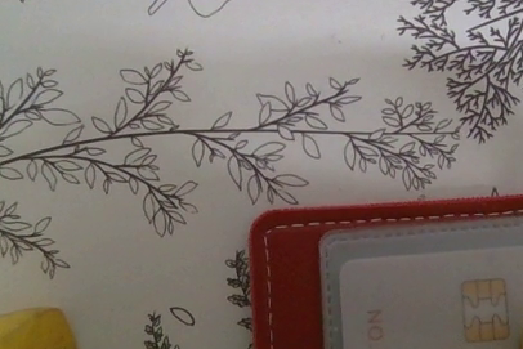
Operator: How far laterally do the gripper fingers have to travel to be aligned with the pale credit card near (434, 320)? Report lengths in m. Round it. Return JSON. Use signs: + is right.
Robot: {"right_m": 0.02}
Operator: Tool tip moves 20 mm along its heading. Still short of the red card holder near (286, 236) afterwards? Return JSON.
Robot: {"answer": false}
